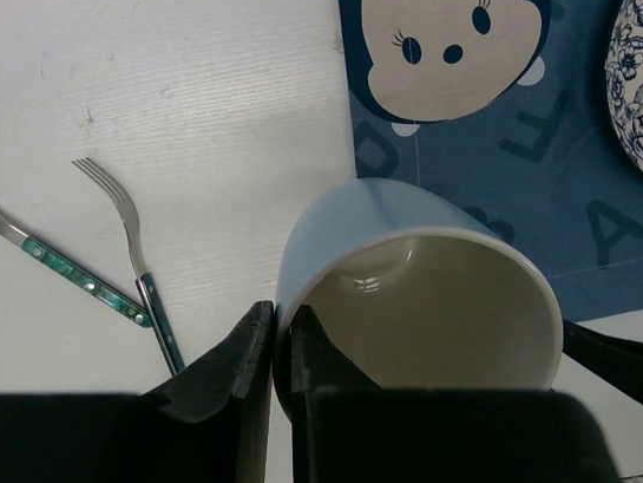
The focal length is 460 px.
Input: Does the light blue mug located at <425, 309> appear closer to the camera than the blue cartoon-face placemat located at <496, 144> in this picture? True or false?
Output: True.
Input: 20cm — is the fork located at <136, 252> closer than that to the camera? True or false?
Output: False.
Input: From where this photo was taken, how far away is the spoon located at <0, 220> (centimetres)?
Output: 34.0cm from the camera.
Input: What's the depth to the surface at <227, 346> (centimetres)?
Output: 10.0cm.
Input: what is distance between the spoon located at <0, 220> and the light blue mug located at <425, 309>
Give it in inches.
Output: The distance is about 12.8in.
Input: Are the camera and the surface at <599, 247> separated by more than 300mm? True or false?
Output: True.
